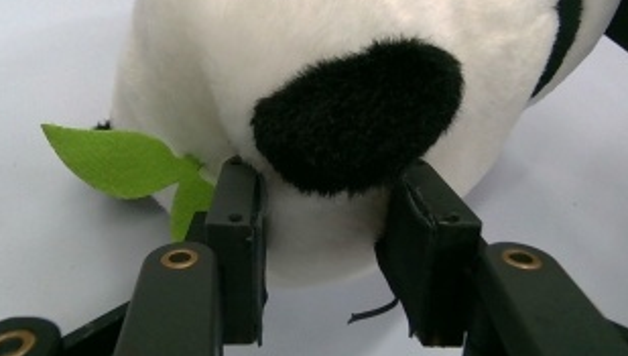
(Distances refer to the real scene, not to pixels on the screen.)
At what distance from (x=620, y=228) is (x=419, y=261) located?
0.848 ft

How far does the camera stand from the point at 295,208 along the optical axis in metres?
0.10

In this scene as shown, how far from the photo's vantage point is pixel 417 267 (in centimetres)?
8.1

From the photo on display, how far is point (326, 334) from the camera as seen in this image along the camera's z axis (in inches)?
6.54

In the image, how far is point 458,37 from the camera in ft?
0.36

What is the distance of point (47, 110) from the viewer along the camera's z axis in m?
0.17

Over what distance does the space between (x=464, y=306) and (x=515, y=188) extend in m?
0.20

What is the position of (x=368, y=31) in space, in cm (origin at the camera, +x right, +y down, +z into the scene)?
(1.0, -2.7, 8.0)

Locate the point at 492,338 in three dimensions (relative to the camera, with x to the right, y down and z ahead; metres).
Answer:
(0.028, 0.025, 0.071)

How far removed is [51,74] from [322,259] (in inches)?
6.08

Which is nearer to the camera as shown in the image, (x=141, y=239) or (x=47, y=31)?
(x=141, y=239)

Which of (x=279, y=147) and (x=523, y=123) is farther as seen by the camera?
(x=523, y=123)

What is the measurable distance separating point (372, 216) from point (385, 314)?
0.316ft

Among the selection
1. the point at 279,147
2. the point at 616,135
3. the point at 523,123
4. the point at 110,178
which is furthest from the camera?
the point at 616,135

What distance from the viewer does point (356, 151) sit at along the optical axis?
87 millimetres

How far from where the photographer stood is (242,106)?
0.282ft

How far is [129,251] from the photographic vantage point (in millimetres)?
154

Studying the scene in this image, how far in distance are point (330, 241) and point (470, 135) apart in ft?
0.13

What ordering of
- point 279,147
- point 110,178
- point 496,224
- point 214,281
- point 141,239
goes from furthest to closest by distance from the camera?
point 496,224
point 141,239
point 110,178
point 279,147
point 214,281

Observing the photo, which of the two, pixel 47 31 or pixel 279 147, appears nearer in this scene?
pixel 279 147

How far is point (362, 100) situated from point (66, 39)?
0.17m

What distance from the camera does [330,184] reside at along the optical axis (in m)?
0.09

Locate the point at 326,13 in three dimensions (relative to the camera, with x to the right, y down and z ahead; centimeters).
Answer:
(0.2, -3.5, 9.2)
